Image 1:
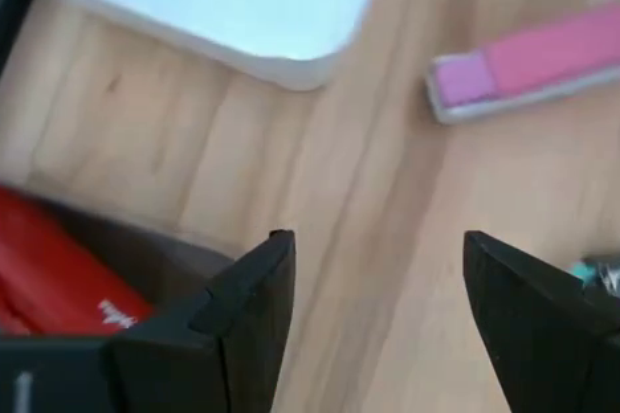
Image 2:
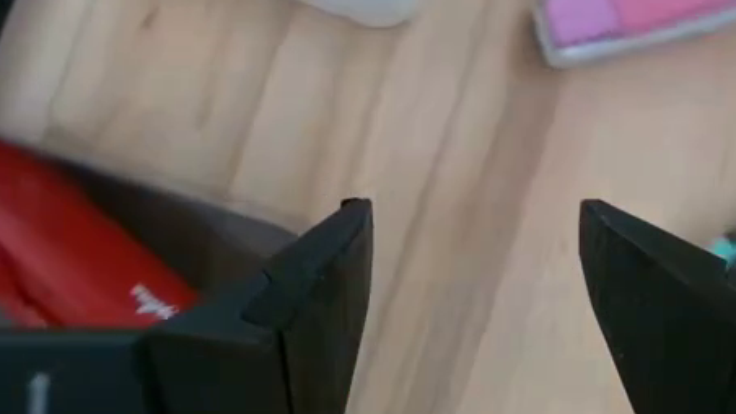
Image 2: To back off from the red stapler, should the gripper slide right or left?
right
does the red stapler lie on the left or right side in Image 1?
left
